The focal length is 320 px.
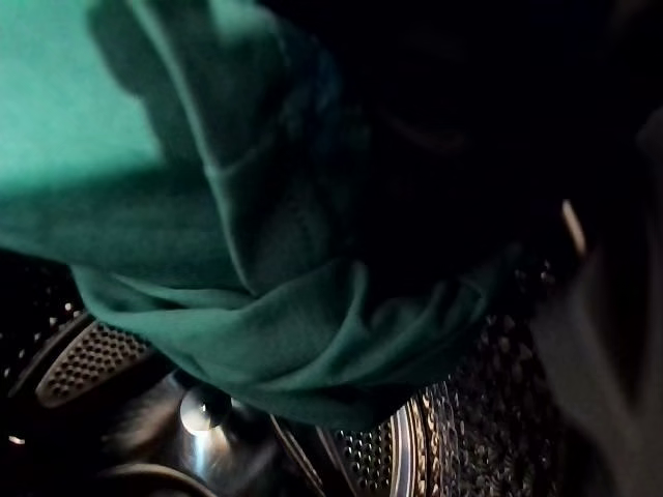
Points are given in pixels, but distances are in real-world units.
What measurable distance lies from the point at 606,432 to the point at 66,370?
22.26 inches

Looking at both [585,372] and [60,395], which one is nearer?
[585,372]

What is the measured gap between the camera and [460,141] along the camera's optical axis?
61 millimetres

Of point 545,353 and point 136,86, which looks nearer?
point 136,86

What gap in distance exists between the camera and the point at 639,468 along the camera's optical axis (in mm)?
101

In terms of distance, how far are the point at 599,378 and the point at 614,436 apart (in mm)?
13

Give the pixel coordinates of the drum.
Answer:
(393, 455)

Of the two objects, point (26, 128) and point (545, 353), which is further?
point (545, 353)

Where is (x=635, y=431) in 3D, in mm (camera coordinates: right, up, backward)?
(90, -49, -96)

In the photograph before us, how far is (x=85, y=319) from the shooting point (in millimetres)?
452

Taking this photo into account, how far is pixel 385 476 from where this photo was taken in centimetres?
40.6

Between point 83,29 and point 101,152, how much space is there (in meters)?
0.015

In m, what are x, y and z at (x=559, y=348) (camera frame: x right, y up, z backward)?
(0.058, -0.021, -0.084)

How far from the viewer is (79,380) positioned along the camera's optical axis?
437 mm

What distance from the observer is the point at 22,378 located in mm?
408

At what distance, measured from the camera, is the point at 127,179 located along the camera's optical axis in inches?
1.95

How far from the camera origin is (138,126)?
0.046 meters
